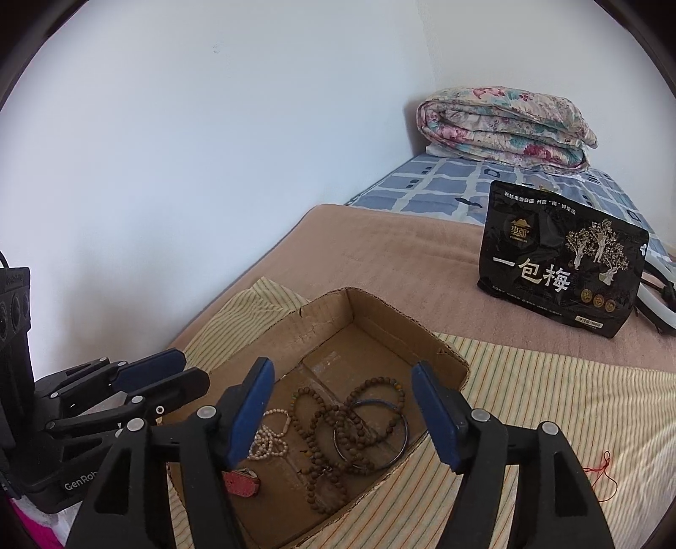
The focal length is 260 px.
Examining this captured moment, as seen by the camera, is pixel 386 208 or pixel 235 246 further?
pixel 386 208

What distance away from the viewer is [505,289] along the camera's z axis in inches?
11.56

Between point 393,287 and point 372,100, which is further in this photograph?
point 372,100

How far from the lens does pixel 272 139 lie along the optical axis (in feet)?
1.45

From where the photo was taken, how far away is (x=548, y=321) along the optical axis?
0.843 ft

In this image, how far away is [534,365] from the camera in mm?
220

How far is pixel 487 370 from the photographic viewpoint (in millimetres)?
237

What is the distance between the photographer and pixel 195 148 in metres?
0.33

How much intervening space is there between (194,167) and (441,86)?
4.520 feet

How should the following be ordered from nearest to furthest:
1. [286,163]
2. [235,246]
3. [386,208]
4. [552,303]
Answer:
[552,303], [235,246], [286,163], [386,208]

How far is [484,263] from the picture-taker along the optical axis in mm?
299

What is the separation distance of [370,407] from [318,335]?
4.04 inches

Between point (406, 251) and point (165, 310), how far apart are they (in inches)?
16.57

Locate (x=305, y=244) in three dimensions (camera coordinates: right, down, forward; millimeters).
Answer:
(-66, -94, 494)

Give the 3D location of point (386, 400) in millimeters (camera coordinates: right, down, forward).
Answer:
(45, 104, 234)

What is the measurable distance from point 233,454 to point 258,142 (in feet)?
1.66

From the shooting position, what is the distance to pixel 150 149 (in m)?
0.27

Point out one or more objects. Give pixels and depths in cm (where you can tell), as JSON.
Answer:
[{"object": "striped cloth", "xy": [528, 401], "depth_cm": 19.4}, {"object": "red cord pendant", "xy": [602, 469]}, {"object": "bead strand", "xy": [321, 427]}]
